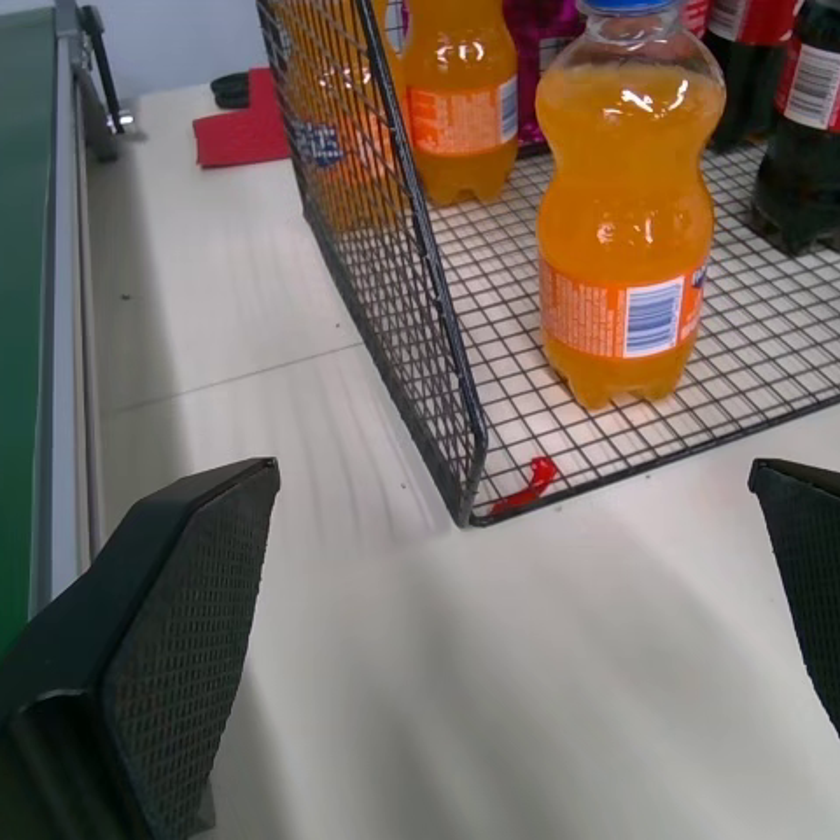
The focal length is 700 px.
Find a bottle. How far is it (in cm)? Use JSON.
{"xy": [632, 97], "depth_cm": 20.7}
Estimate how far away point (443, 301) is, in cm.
18.2
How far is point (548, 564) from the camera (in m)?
0.23
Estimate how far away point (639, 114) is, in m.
0.21
